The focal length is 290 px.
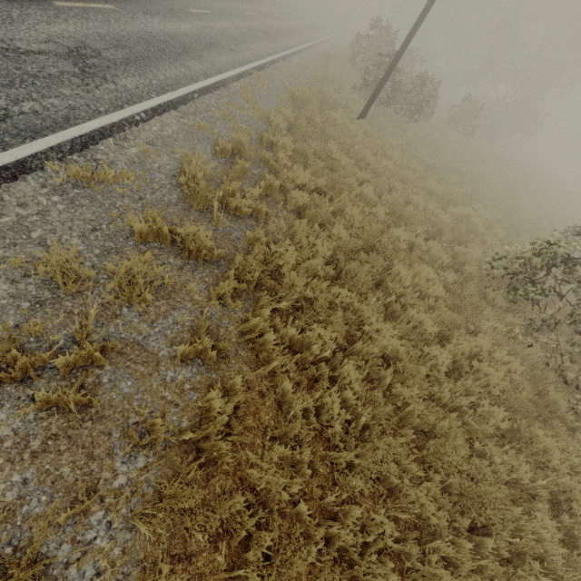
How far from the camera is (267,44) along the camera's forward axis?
15.2m

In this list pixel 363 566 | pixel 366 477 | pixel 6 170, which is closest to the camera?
pixel 363 566

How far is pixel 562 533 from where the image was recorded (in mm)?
4039

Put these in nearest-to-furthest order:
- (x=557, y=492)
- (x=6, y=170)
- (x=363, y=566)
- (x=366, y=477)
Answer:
(x=363, y=566) → (x=366, y=477) → (x=6, y=170) → (x=557, y=492)

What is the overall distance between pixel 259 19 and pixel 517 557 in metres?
26.0

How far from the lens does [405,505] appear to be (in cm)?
320

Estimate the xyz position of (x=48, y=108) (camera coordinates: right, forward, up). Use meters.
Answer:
(-3.95, 4.75, 2.97)

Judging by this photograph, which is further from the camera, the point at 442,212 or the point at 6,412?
the point at 442,212

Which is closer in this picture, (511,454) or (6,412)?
(6,412)

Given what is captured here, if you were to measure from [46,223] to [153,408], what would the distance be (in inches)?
108

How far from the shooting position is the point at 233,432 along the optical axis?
296 cm

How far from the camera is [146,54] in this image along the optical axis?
7.68 metres

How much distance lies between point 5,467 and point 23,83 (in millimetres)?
5922

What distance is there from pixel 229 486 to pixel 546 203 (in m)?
27.3

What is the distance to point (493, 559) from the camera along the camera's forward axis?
3.41 m

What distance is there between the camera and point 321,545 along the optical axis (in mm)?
2750

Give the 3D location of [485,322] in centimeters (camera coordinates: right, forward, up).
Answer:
(421, 628, -70)

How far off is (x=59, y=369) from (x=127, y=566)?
1.68m

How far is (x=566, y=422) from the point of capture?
5414 mm

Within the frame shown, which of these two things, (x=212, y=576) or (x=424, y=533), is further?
(x=424, y=533)

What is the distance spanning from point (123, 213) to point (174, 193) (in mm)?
1044

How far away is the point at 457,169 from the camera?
14789 millimetres
